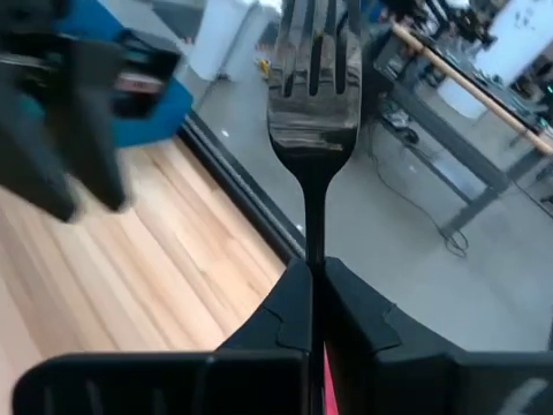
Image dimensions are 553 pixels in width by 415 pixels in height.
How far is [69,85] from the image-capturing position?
0.544 feet

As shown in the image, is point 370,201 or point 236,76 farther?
point 236,76

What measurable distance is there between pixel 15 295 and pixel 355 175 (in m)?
2.373

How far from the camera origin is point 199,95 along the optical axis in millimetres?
2285

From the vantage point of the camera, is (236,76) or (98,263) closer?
(98,263)

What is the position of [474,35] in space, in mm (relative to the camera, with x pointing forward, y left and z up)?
(2628, -1412, 1230)

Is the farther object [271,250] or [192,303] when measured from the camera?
[271,250]

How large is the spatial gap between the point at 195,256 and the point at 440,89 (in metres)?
2.997

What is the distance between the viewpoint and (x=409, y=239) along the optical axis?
2325mm

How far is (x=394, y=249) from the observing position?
2176mm

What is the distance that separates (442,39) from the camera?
2.560 metres

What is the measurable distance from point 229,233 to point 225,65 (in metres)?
2.135

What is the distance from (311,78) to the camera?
0.328 ft

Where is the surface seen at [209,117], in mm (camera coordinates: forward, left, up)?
(2173, 388, 522)

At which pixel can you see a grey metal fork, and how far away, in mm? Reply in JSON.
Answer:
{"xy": [313, 69], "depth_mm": 100}

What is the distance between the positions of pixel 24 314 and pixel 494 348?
227.7cm

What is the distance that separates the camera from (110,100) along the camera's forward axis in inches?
6.89

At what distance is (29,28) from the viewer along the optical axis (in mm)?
166
